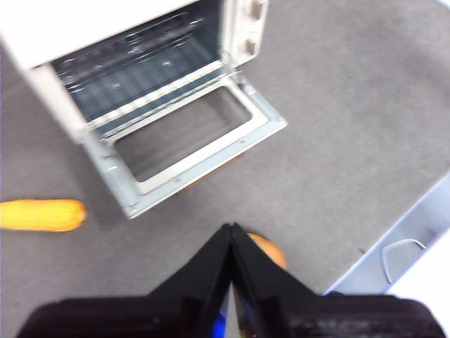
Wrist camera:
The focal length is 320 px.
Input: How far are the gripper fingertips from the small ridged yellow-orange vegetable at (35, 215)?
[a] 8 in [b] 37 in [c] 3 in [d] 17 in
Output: d
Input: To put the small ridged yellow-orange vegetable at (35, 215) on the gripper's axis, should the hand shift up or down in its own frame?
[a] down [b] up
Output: a
